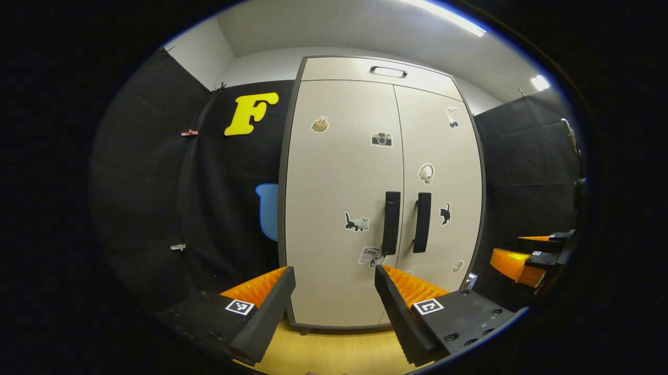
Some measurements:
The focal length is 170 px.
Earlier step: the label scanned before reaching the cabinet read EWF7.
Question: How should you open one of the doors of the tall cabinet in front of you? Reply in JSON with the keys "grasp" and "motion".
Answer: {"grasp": "close the jaws around one of the upright black handles", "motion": "pull gently towards you, letting the gripper follow the door's arc if it swings on a hinge"}

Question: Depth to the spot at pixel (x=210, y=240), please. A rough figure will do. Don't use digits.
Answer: Seventy centimetres.

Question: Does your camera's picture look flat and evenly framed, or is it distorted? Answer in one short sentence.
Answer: It has strong fisheye distortion, with a dark border around a rounded view.

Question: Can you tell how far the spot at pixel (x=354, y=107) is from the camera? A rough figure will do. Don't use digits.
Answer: Thirty-five centimetres.

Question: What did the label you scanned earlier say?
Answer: It read EWF7.

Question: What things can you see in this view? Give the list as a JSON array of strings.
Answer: ["pale two-door cabinet", "black door handles", "stickers", "yellow letter F", "blue shape on the curtain", "black curtains", "clips", "gripper fingers with orange pads", "square printed markers", "ceiling light", "wood-coloured floor"]

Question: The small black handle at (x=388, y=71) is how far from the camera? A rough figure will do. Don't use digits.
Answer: Thirty-six centimetres.

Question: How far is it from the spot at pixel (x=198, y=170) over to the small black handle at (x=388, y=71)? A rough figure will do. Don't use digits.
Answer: One hundred centimetres.

